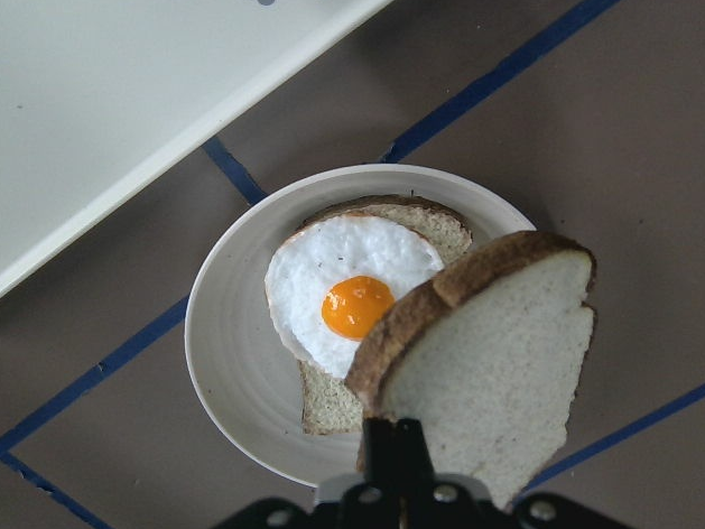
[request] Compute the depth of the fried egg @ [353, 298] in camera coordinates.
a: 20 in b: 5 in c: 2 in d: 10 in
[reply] d
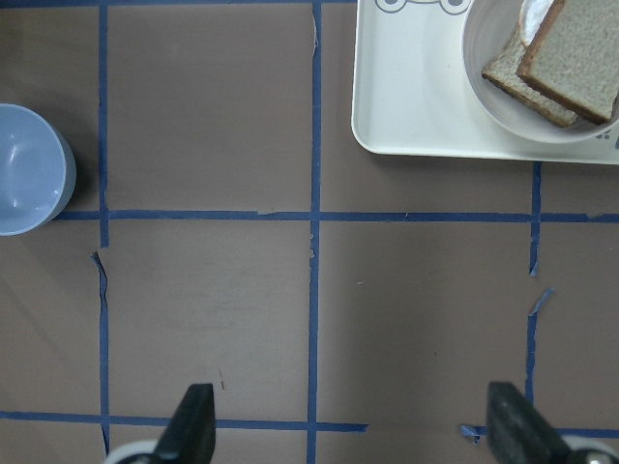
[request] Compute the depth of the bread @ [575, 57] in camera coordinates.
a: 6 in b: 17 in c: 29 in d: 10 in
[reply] b
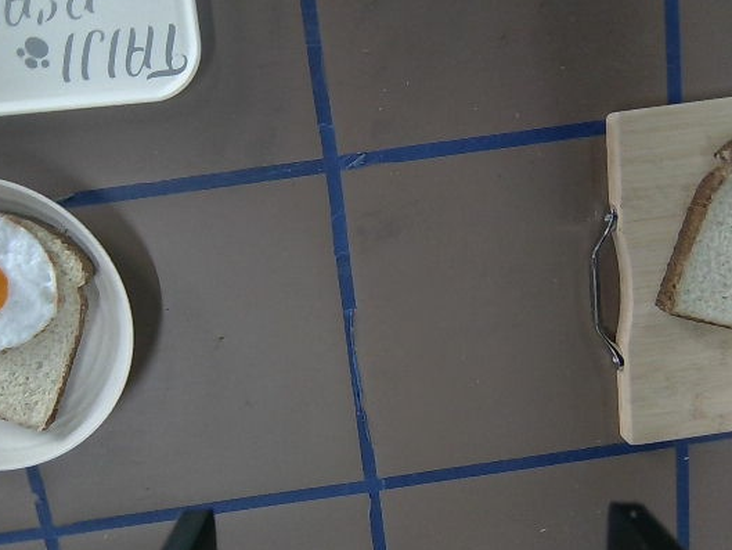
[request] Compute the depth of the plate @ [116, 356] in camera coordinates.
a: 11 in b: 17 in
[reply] b
